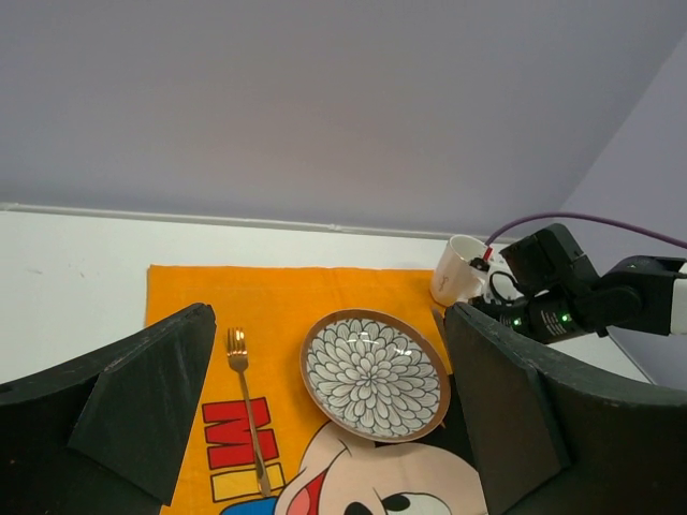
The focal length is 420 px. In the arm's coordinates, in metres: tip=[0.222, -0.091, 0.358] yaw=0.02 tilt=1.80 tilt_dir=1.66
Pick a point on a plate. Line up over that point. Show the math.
Plate: pixel (376, 376)
Where the gripper would land: below the picture
Error right in the picture ≈ 0.143 m
Error up in the picture ≈ 0.253 m
Picture right, in the arm's axes = (cos(yaw), sin(yaw)) = (cos(0.02), sin(0.02)) = (1.000, 0.020)
Picture up, in the arm's axes = (-sin(yaw), cos(yaw)) = (-0.020, 1.000)
Move = error right · picture right + error up · picture up = 0.143 · (1.000, 0.020) + 0.253 · (-0.020, 1.000) = (0.138, 0.256) m
Goal = tip + move = (0.222, -0.091) + (0.138, 0.256) = (0.360, 0.165) m
Length of the move = √(0.138² + 0.256²) = 0.291 m
Lined up before moving (within 0.02 m)? 0.291 ≥ 0.02, so no
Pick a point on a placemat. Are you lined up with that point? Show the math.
Placemat: pixel (325, 471)
Where the gripper would land: below the picture
Error right in the picture ≈ 0.079 m
Error up in the picture ≈ 0.119 m
Picture right, in the arm's axes = (cos(yaw), sin(yaw)) = (cos(0.02), sin(0.02)) = (1.000, 0.020)
Picture up, in the arm's axes = (-sin(yaw), cos(yaw)) = (-0.020, 1.000)
Move = error right · picture right + error up · picture up = 0.079 · (1.000, 0.020) + 0.119 · (-0.020, 1.000) = (0.077, 0.121) m
Goal = tip + move = (0.222, -0.091) + (0.077, 0.121) = (0.299, 0.030) m
Length of the move = √(0.077² + 0.121²) = 0.143 m
Lined up (within 0.02 m)? 0.143 ≥ 0.02, so no
